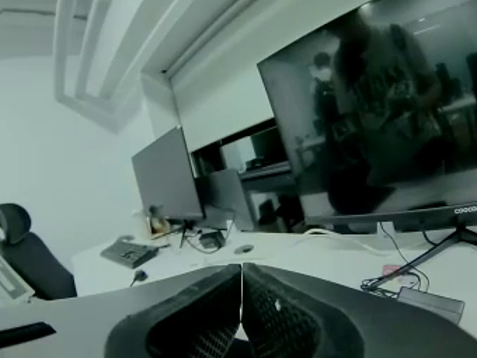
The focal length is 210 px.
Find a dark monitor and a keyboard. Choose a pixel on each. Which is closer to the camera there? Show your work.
Dark monitor: at (164, 176), depth ≈ 87.1 cm
Keyboard: at (129, 254), depth ≈ 75.8 cm
Compare the depths: 75.8 < 87.1
Closer: keyboard
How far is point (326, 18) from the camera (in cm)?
64.4
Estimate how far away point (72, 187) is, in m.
1.418
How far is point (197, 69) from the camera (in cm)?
115.0
